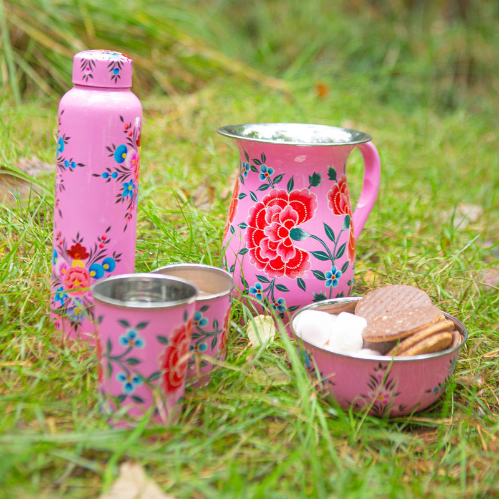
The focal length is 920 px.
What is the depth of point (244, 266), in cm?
83.5
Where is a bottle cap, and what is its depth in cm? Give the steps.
Position in the image: (102, 69)
Endpoints: (73, 66), (131, 72)
Span in pixels = √((131 - 73)² + (72 - 66)²) = 58 px
Real span ≈ 4.7 cm
Distance = focal length · real span / span in pixels = 920 · 4.7 / 58 = 74.6 cm
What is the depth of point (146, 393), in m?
0.684
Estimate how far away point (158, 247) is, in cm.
89.4
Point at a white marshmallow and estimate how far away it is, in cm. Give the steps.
Position in the image: (314, 325)
Endpoints: (292, 324), (332, 327)
Span in pixels = √((332 - 292)² + (327 - 324)²) = 40 px
Real span ≈ 3.3 cm
Distance = focal length · real span / span in pixels = 920 · 3.3 / 40 = 75.9 cm
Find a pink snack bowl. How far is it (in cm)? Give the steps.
Position in the image: (378, 372)
Endpoints: (300, 352), (445, 385)
Span in pixels = √((445 - 300)² + (385 - 352)²) = 149 px
Real span ≈ 11.8 cm
Distance = focal length · real span / span in pixels = 920 · 11.8 / 149 = 72.9 cm
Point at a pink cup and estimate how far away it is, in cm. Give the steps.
Position in the image: (143, 345)
Endpoints: (140, 417), (145, 274)
Span in pixels = √((145 - 140)² + (417 - 274)²) = 143 px
Real span ≈ 10.6 cm
Distance = focal length · real span / span in pixels = 920 · 10.6 / 143 = 68.2 cm
